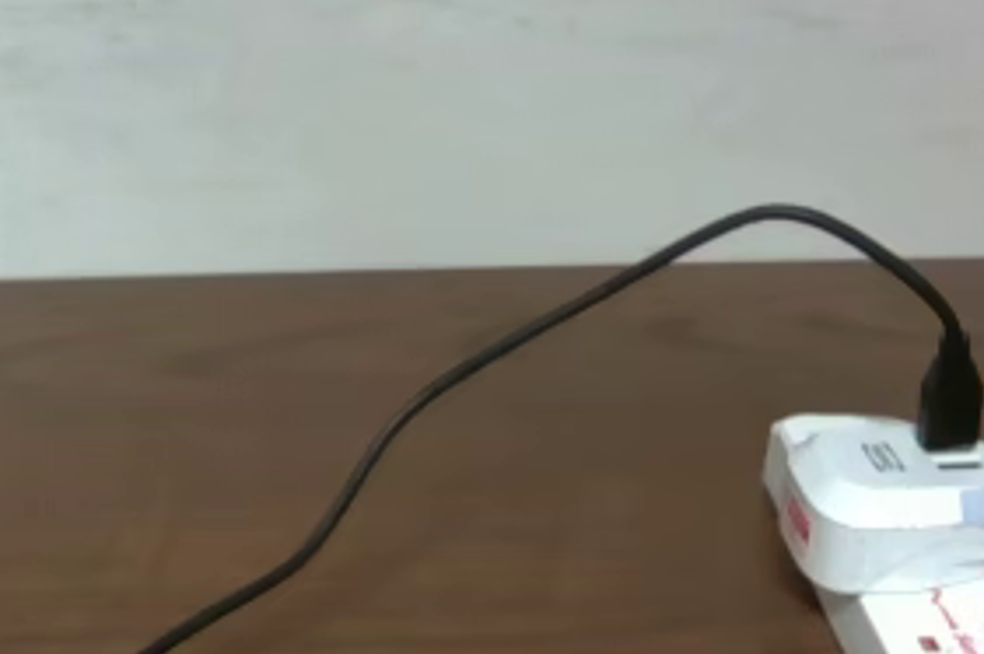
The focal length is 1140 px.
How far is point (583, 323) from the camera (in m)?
0.564
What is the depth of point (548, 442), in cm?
46.7
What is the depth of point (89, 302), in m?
0.606
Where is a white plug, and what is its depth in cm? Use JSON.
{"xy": [901, 519], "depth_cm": 32.2}
